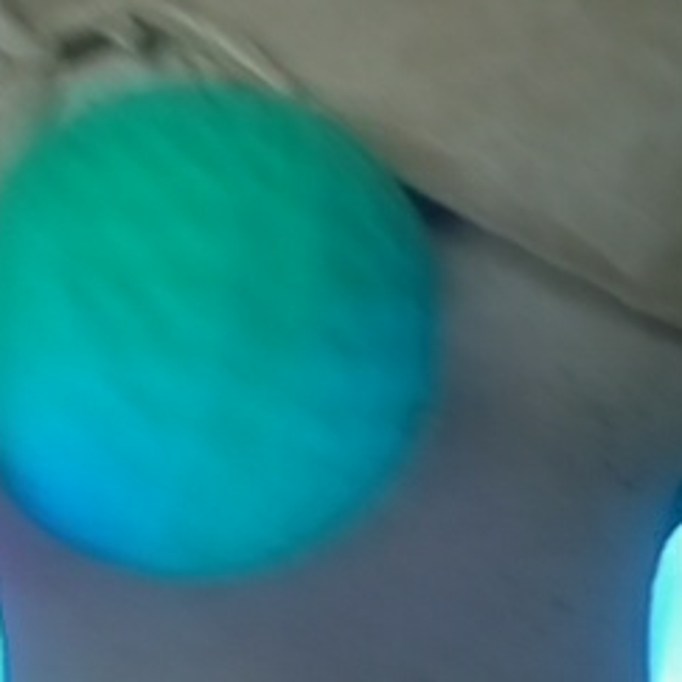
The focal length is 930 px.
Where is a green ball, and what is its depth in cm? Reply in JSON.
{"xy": [195, 329], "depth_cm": 6.2}
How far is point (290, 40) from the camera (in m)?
0.10
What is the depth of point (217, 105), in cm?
7.0
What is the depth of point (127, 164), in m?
0.07
